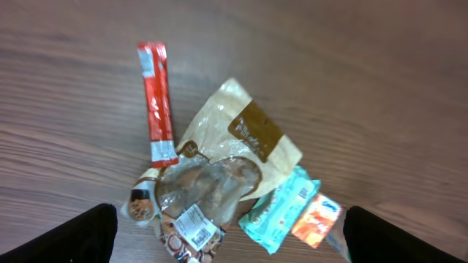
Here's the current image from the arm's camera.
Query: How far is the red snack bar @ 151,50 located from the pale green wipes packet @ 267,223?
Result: Close to 11 in.
